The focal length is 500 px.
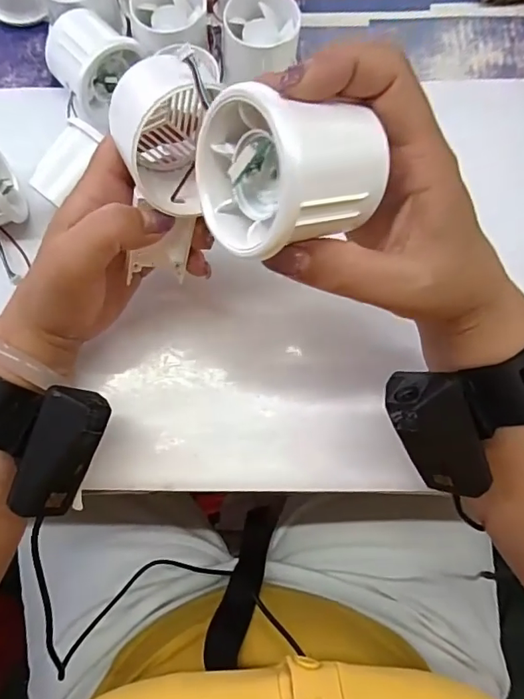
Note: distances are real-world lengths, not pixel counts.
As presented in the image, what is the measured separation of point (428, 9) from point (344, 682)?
17.92 inches

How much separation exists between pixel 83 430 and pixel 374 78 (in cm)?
19.8

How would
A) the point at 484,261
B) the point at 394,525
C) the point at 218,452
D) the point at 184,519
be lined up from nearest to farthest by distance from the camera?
the point at 484,261 < the point at 218,452 < the point at 394,525 < the point at 184,519

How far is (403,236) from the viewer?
0.207m

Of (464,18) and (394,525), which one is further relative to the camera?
(394,525)

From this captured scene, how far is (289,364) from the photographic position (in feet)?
1.247

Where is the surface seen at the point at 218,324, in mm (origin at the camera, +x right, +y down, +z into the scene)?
(-33, -18, 358)

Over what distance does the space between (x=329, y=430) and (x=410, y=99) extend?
19.8 centimetres

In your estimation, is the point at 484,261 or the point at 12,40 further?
the point at 12,40

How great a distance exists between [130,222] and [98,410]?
0.096 m

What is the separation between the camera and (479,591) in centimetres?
43.9

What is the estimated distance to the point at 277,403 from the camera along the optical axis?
0.324m

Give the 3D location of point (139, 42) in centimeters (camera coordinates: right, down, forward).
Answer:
(-8.2, -20.4, 32.6)

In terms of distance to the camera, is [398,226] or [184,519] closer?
[398,226]

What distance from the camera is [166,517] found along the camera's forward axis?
1.720ft

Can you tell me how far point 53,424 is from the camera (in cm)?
24.6

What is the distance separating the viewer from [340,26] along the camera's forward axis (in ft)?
1.278

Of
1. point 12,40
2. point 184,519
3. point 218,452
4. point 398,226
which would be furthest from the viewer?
point 184,519

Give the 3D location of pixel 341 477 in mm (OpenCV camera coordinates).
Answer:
(49, 81, 317)

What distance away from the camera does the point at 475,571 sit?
0.443 m

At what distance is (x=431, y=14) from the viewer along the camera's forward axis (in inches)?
15.67

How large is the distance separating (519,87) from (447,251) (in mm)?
259

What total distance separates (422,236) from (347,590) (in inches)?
12.90
